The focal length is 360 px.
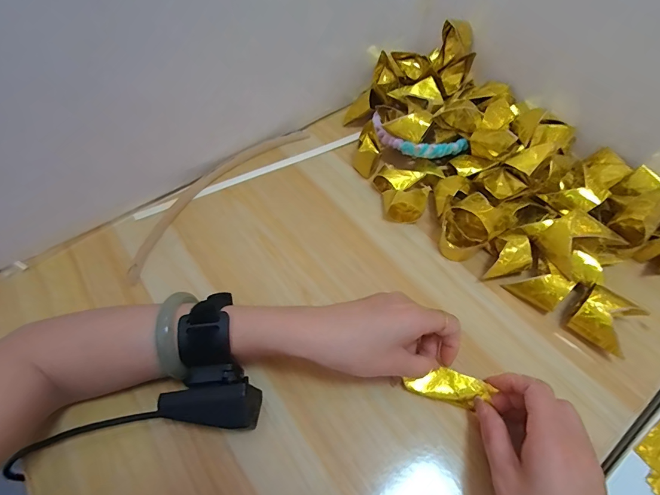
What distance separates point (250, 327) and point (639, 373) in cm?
33.2

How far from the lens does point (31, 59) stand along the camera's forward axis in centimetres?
24.0

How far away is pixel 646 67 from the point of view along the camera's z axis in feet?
1.416

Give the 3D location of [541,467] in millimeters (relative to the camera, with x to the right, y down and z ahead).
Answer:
(127, 133, 216)

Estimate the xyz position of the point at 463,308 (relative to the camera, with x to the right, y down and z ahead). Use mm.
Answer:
(125, 57, 337)

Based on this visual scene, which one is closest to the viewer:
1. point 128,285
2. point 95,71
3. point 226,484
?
point 226,484

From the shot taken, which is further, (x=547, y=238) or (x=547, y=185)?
(x=547, y=185)

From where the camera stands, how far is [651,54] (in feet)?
1.414

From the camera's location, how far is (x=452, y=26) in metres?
0.433

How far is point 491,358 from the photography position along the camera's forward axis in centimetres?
31.5

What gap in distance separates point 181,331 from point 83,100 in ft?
0.783

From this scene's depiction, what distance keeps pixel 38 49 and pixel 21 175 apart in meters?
0.136

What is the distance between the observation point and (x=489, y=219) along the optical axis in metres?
0.342

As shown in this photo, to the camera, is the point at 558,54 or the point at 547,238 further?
the point at 558,54

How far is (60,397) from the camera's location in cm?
25.2

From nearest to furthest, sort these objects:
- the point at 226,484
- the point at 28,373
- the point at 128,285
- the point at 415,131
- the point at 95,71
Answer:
the point at 28,373, the point at 226,484, the point at 95,71, the point at 128,285, the point at 415,131

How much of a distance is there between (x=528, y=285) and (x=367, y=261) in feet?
0.497

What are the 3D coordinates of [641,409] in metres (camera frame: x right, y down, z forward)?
(0.252, 0.131, 0.290)

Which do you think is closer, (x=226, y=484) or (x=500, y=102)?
(x=226, y=484)

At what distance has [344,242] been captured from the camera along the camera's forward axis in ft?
1.257

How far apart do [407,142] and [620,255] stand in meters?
0.244

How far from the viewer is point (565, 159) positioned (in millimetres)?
393

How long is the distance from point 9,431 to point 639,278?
0.534 m
